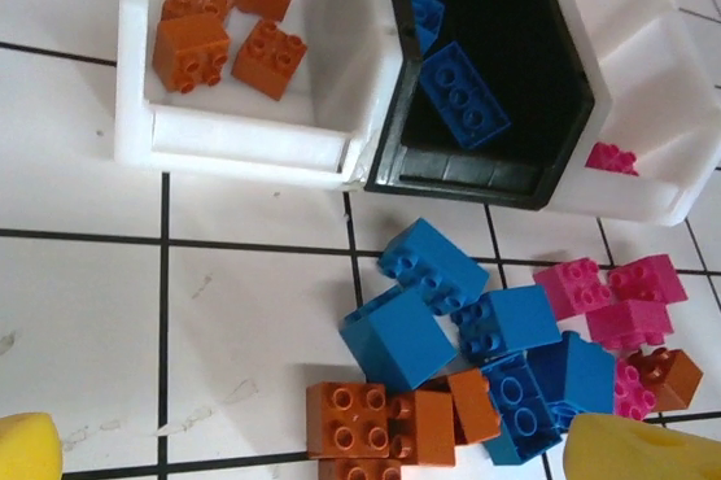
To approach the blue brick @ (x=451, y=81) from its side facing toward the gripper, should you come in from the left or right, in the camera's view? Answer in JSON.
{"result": "left"}
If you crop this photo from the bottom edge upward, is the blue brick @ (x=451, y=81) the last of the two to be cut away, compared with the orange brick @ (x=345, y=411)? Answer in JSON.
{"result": "yes"}
